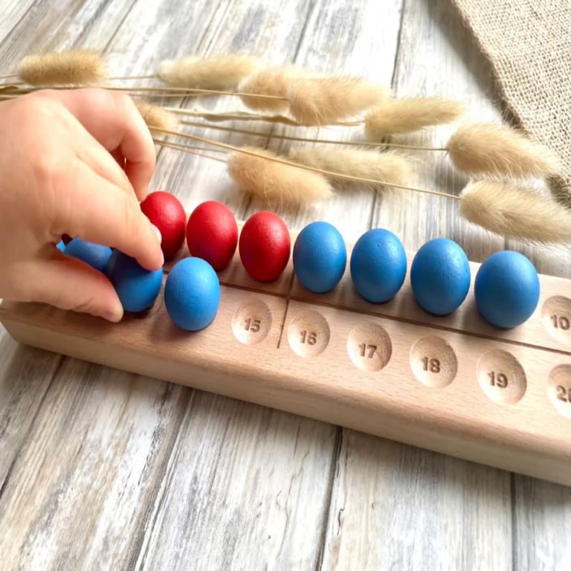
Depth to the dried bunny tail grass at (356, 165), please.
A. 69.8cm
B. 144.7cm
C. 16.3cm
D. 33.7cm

D. 33.7cm

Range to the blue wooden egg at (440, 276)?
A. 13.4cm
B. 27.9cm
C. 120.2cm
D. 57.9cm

B. 27.9cm

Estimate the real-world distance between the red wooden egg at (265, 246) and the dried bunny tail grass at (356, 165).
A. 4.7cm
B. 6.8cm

B. 6.8cm

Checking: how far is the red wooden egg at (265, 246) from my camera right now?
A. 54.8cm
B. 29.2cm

B. 29.2cm

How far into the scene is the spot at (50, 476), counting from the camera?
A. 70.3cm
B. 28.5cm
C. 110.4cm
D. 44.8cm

B. 28.5cm

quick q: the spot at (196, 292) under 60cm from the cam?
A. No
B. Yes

B. Yes

